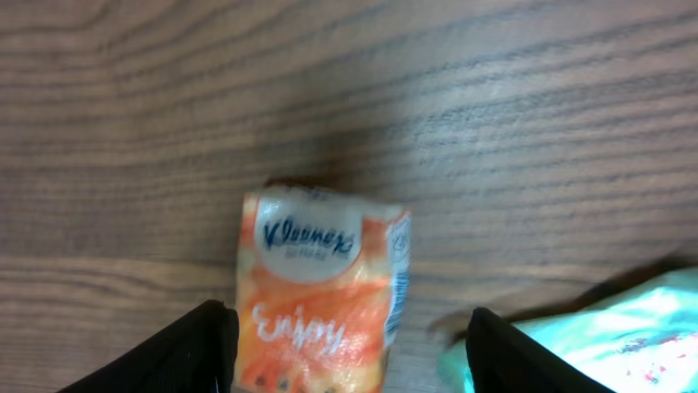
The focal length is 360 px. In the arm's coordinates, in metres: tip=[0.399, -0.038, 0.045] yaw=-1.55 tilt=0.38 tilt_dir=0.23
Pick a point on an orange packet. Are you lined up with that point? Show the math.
Orange packet: at (323, 254)
Going straight down, the gripper lands at: (353, 294)
Gap right in the image ~ -0.011 m
Gap up in the image ~ 0.013 m
Image right, in the arm's axes = (cos(yaw), sin(yaw)) = (cos(-1.55), sin(-1.55)) = (0.021, -1.000)
Image up, in the arm's axes = (-sin(yaw), cos(yaw)) = (1.000, 0.021)
Move = gap right * image right + gap up * image up = -0.011 * (0.021, -1.000) + 0.013 * (1.000, 0.021) = (0.013, 0.011) m
Target = tip + move = (0.399, -0.038) + (0.013, 0.011) = (0.412, -0.027) m
Length of the move = sqrt(0.013**2 + 0.011**2) = 0.017 m
Lined up (within 0.02 m)? 0.017 < 0.02, so yes
